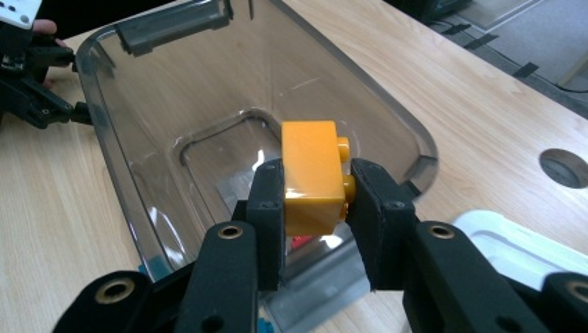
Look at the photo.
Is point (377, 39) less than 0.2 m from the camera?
no

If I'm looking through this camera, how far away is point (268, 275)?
0.077 m

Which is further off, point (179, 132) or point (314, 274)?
point (179, 132)

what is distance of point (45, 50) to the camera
0.328 m

